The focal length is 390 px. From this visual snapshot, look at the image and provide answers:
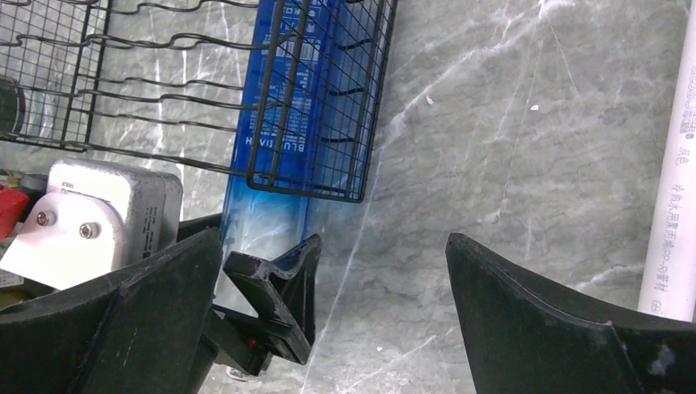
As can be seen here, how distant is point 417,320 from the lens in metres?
0.302

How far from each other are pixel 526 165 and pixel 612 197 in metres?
0.057

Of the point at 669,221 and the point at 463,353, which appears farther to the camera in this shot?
the point at 463,353

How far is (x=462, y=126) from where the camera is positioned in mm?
297

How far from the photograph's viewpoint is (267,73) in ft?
0.619

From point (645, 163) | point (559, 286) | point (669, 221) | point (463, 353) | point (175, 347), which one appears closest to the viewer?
point (559, 286)

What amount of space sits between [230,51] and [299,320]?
283mm

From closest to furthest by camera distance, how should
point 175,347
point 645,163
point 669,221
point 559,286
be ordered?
point 559,286 < point 175,347 < point 669,221 < point 645,163

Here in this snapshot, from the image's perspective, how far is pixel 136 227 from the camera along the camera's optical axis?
0.450 feet

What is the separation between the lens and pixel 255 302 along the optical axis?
189 mm

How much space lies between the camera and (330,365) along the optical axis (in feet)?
1.076

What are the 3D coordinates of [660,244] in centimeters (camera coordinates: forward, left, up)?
(22.8, -18.5, -2.8)

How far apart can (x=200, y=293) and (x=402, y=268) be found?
0.204m

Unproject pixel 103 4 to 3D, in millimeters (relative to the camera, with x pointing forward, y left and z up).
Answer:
(463, 299, 236)

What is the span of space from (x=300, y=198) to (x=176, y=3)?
302mm

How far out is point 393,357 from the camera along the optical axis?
0.308 meters

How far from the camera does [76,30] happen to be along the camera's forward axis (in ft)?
1.578

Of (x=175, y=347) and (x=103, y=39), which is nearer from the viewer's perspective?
(x=175, y=347)

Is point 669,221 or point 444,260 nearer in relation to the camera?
point 669,221

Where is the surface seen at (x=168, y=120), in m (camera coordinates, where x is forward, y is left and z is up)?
(0.414, 0.194, 0.083)

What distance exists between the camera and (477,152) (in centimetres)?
29.2

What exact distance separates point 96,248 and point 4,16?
2.088 ft

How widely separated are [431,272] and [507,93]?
0.146m
